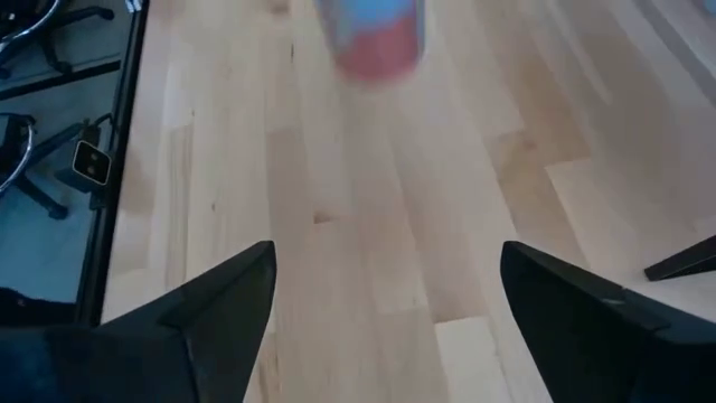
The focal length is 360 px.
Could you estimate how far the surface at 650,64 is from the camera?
0.383 m.
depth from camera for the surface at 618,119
0.363 m.
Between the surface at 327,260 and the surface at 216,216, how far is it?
0.138 m.
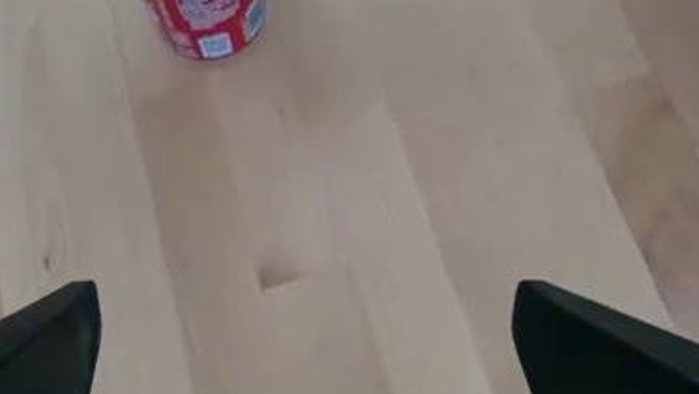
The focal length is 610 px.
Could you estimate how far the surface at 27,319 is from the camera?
0.081 m.
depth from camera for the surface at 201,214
0.326 m.
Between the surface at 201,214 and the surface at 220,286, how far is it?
0.041 m.
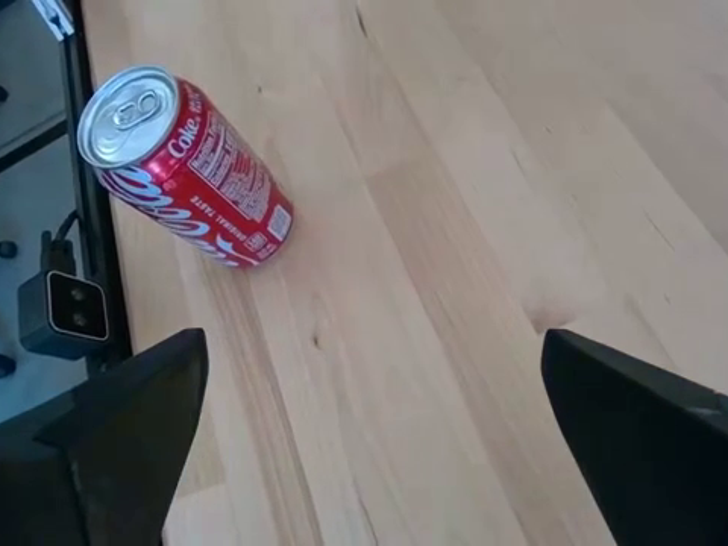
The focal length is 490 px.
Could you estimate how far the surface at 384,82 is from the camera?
0.335 m.
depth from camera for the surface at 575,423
0.100 m.
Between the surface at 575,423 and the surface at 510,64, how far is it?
0.269 m.
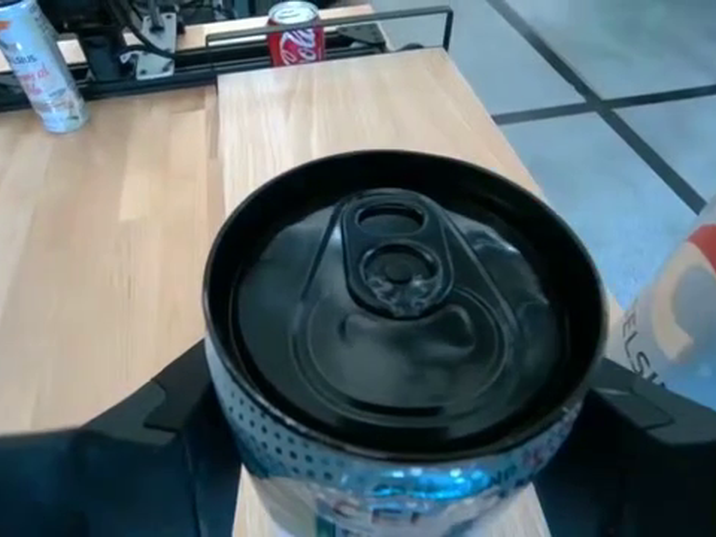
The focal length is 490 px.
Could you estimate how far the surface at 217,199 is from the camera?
0.517 m.
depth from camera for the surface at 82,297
0.432 m.
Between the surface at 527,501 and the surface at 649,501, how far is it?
0.145 m.
